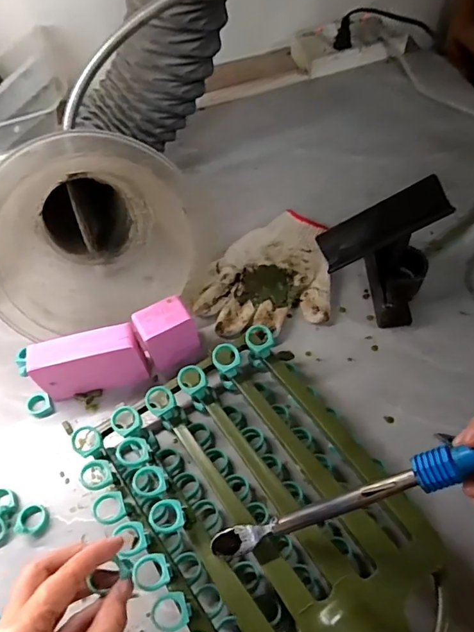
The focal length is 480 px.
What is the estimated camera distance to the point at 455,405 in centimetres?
46.8

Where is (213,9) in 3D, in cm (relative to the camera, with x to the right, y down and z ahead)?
(-2.5, -33.0, 57.0)

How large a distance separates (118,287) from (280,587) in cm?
37.1

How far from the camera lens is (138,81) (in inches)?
23.66

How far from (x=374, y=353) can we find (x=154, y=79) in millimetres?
408

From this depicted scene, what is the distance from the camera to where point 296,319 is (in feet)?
1.829

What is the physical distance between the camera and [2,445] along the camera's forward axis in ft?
1.637

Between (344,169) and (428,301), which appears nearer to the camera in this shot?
(428,301)

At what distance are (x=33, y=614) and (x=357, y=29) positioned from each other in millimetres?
959

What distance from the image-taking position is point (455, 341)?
523 millimetres

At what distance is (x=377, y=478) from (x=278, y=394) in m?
0.140

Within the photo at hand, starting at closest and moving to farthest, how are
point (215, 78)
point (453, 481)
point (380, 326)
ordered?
point (453, 481) → point (380, 326) → point (215, 78)

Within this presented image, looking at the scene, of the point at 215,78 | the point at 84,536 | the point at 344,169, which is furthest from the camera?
the point at 215,78

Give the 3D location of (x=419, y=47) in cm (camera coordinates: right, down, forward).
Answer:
(33.1, -47.9, 92.2)

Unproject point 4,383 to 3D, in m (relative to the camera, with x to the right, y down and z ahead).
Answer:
(-0.263, 0.079, 0.541)

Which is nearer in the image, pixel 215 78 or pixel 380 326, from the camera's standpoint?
pixel 380 326

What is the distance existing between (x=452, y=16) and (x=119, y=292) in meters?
0.816

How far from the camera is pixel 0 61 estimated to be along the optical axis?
0.772 metres

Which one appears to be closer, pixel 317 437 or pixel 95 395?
pixel 317 437

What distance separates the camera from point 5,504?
0.450 metres

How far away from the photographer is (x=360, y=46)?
33.91 inches

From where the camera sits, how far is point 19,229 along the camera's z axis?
499 millimetres

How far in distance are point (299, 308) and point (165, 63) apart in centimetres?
31.3
